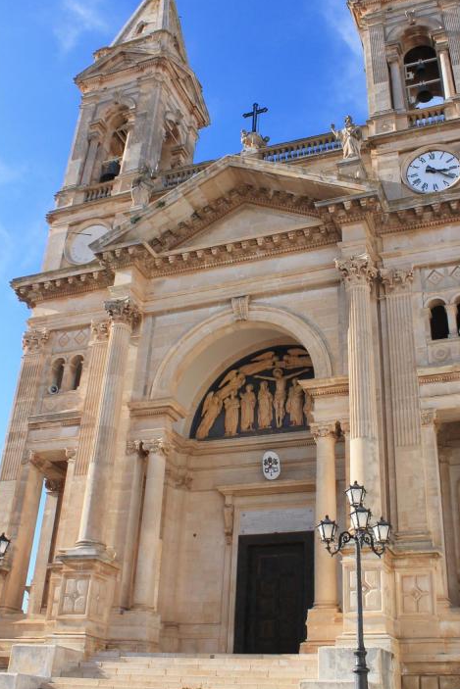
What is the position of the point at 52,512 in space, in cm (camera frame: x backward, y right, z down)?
(-2518, -552, 521)

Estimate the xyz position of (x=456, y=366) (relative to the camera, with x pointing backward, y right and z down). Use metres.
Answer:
(-18.14, 5.20, 0.49)

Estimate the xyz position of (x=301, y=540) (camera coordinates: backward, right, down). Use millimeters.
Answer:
(-20683, 1849, 5048)

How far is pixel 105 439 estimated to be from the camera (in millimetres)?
20187

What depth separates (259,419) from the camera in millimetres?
22570

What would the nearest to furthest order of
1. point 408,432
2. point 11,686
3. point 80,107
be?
point 11,686 < point 408,432 < point 80,107

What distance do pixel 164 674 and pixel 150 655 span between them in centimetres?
150

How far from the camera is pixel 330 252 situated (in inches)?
819

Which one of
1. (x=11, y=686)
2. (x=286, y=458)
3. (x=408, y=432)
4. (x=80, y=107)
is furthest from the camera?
(x=80, y=107)

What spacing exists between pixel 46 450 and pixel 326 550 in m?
8.51

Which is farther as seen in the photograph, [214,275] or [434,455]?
[214,275]

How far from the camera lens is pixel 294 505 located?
21152 mm

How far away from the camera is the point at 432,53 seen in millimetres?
25601

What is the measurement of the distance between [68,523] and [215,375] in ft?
19.5

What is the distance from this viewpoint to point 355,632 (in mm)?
15146

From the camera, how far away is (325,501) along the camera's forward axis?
18.3 metres

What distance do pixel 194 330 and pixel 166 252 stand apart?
8.89 feet

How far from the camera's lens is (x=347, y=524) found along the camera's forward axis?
1794 centimetres

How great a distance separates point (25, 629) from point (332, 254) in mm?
12166

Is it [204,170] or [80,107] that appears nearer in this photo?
[204,170]

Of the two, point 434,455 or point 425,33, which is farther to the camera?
point 425,33

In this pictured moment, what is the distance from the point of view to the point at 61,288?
24.4m

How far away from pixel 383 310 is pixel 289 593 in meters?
7.54
